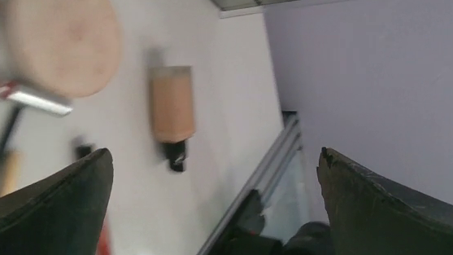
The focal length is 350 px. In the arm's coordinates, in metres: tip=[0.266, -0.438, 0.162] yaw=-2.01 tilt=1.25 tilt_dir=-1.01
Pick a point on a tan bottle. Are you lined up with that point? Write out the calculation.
Tan bottle: pixel (172, 78)
Where the gripper would land if lowered vertically: (22, 147)
Offset right in the picture: about 0.119 m
Offset up in the picture: about 0.057 m
Picture right, in the arm's axes = (cos(yaw), sin(yaw)) = (cos(-2.01), sin(-2.01)) = (-0.425, -0.905)
Picture up, in the arm's axes = (-sin(yaw), cos(yaw)) = (0.905, -0.425)
Move = offset right * picture right + offset up * picture up = 0.119 * (-0.425, -0.905) + 0.057 * (0.905, -0.425) = (0.001, -0.132) m
New position = tip + move = (0.266, -0.438) + (0.001, -0.132) = (0.267, -0.570) m
Length of the move = sqrt(0.001^2 + (-0.132)^2) = 0.132 m
Lined up (within 0.02 m)? 0.132 >= 0.02, so no
